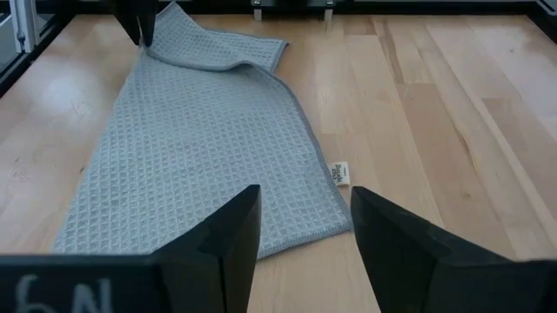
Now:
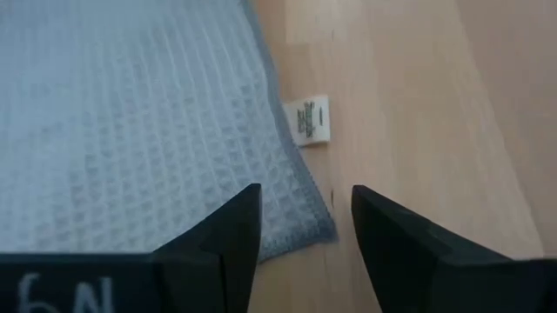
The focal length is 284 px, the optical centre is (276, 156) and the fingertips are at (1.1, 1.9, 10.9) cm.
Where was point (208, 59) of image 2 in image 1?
[282, 138]
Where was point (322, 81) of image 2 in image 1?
[343, 154]
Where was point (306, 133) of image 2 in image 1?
[337, 179]
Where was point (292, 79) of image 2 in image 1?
[328, 152]
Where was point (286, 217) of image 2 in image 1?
[332, 218]
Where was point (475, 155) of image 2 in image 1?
[420, 197]
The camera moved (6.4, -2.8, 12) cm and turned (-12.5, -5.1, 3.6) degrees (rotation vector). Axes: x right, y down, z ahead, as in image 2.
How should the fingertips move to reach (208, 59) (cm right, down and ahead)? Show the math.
Same point in image 1: (282, 138)
Lens distortion: small
Corrected for the turn = (282, 138) rotated by (12.5, 5.1, -3.6) degrees = (305, 72)
Disparity in x = 305 - 208 = 97 px
Pixels from centre = 305 - 276 = 29 px
Depth = (focal length × move right - pixels from centre × move ahead) / disparity = (284 × 6.4 - 29 × 12) / 97 = (1817.6 - 348) / 97 = 1469.6 / 97 = 15.2 cm
Right of the camera = (x - centre x) × depth / focal length = (208 - 276) × 15.2 / 284 = -3.6 cm
Down from the camera = (y - centre y) × depth / focal length = (59 - 156) × 15.2 / 284 = -5.2 cm
From the fingertips = (right, down, depth) - fingertips = (-3.6, -5.2, 15.2) - (1.1, 1.9, 10.9) = (-4.7, -7.1, 4.3) cm
Between the fingers? no
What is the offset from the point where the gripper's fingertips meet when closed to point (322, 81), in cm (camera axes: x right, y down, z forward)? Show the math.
Same point in image 1: (343, 154)
Lens distortion: small
Corrected for the turn = (343, 154) rotated by (12.5, 5.1, -3.6) degrees = (370, 85)
Disparity in x = 370 - 322 = 48 px
Pixels from centre = 370 - 276 = 94 px
Depth = (focal length × move right - pixels from centre × move ahead) / disparity = (284 × 6.4 - 94 × 12) / 48 = (1817.6 - 1128) / 48 = 689.6 / 48 = 14.4 cm
Right of the camera = (x - centre x) × depth / focal length = (322 - 276) × 14.4 / 284 = 2.3 cm
Down from the camera = (y - centre y) × depth / focal length = (81 - 156) × 14.4 / 284 = -3.8 cm
From the fingertips = (right, down, depth) - fingertips = (2.3, -3.8, 14.4) - (1.1, 1.9, 10.9) = (1.2, -5.7, 3.5) cm
Between the fingers? no
